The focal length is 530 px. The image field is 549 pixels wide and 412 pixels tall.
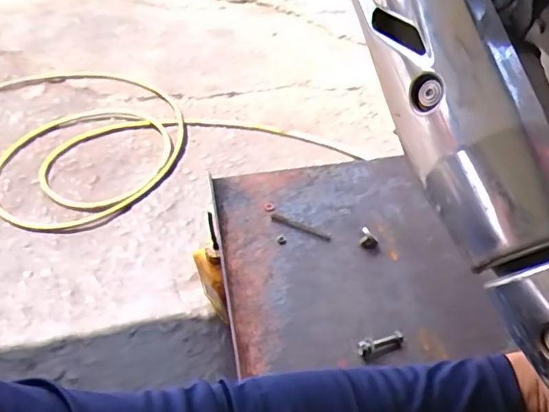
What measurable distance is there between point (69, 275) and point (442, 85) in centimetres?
105.2

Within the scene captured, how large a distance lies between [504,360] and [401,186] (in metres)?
0.369

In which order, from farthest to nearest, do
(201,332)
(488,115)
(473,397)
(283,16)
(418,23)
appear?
1. (283,16)
2. (201,332)
3. (473,397)
4. (418,23)
5. (488,115)

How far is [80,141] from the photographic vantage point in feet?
4.770

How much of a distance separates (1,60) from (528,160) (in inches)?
76.41

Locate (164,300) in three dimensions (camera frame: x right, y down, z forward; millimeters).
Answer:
(-230, 197, 1099)

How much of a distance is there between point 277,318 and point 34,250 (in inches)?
32.63

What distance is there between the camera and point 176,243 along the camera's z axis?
4.055 feet

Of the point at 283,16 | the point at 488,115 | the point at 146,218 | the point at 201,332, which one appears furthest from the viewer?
the point at 283,16

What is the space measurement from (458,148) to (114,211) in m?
1.114

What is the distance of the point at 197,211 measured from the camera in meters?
1.282

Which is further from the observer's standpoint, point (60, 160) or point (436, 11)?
point (60, 160)

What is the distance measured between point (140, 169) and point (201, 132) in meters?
0.214

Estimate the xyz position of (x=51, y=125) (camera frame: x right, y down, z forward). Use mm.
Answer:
(-630, -227, 1482)

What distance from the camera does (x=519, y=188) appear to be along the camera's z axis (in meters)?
0.277

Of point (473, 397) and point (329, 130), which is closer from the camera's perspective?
point (473, 397)

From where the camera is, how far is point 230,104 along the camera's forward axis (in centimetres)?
162.8

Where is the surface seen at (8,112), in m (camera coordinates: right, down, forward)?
(-0.780, -0.273, 1.543)

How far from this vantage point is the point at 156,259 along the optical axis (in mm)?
1199

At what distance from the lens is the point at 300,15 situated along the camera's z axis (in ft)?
7.088

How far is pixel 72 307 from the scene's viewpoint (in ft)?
3.569

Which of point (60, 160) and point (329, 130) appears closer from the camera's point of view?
point (60, 160)

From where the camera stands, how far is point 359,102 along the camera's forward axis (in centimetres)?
168.6
